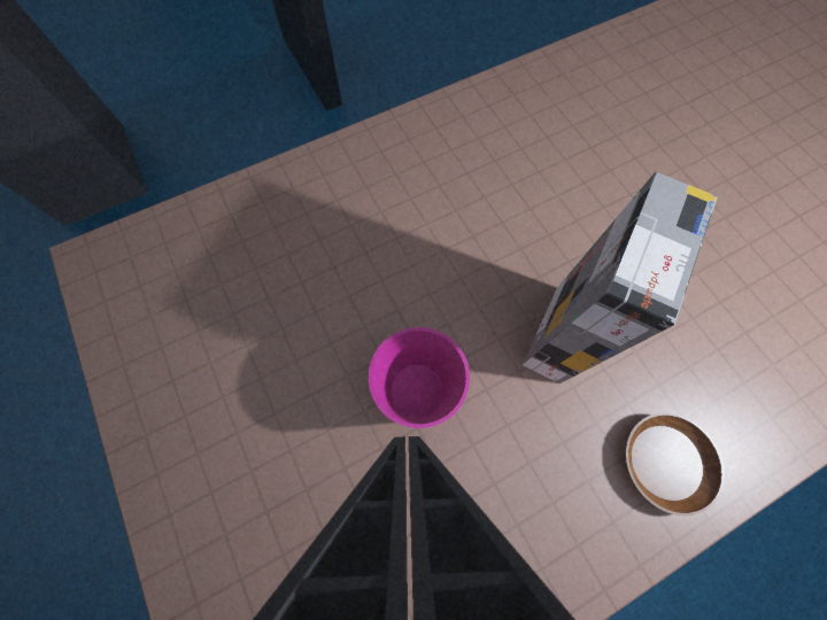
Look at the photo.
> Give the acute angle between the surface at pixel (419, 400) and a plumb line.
90°
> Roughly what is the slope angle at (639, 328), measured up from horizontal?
90°
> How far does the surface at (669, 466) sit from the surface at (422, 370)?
23.8 centimetres
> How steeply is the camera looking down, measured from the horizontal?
70°
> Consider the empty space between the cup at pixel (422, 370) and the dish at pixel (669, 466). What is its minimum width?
15.9 centimetres
